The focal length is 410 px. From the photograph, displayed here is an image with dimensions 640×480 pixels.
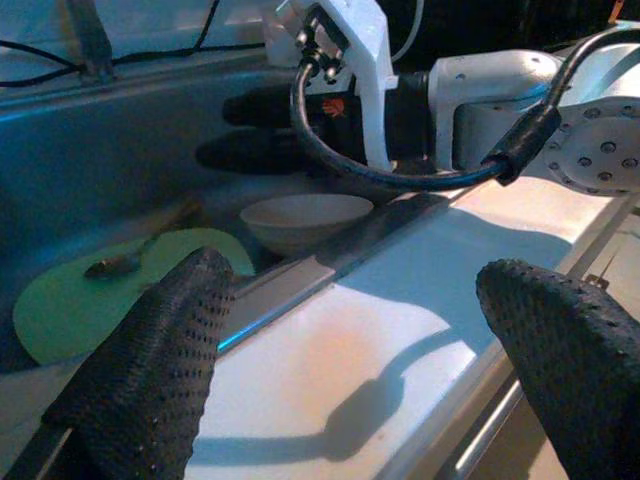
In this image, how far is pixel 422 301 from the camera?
0.183m

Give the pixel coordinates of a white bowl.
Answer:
[305, 221]

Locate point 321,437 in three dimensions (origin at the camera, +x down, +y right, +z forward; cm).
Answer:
(6.4, 0.0, 13.1)

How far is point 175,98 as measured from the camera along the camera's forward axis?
0.483 meters

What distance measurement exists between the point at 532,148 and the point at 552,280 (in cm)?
8.0

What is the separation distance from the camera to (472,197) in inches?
10.17

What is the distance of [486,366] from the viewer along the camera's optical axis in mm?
157

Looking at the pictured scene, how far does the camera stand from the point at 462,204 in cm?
25.1

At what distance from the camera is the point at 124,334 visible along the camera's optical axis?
67 mm

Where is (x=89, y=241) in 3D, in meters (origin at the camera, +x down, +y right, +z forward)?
(-0.001, -0.267, 0.462)

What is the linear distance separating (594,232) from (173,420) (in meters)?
0.257

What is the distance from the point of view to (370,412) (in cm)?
13.9

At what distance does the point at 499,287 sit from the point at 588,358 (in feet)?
0.103

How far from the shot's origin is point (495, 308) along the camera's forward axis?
3.79 inches

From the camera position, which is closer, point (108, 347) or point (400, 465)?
point (108, 347)

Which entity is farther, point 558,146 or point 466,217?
point 466,217

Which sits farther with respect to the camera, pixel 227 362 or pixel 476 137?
pixel 476 137

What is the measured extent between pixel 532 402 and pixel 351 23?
170 mm
